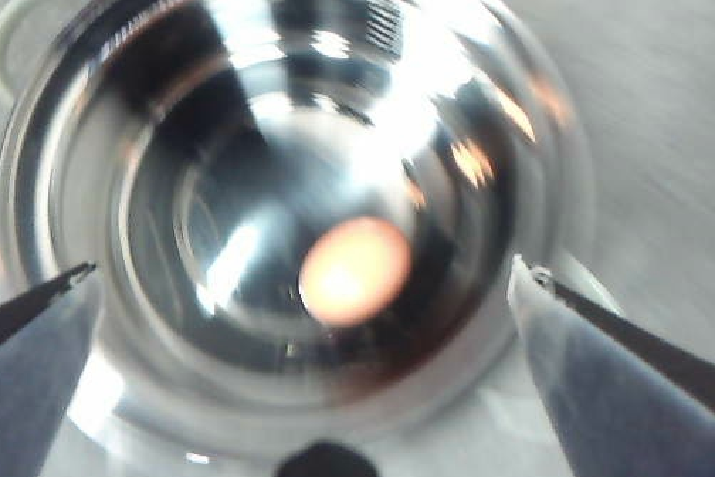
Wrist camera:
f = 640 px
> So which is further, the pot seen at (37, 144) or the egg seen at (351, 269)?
The egg
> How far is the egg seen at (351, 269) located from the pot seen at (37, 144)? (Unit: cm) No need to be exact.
16 cm
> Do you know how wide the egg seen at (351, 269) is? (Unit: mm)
66 mm
